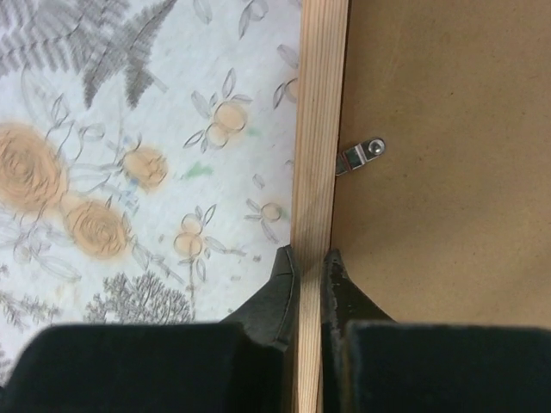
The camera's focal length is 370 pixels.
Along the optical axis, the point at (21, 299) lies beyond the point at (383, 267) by 0.037 m.
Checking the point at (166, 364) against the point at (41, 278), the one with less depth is the point at (166, 364).
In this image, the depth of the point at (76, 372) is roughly 0.033 m.
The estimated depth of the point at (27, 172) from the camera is 0.176 m.
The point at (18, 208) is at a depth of 0.182 m.
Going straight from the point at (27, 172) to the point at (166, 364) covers 0.177 m.
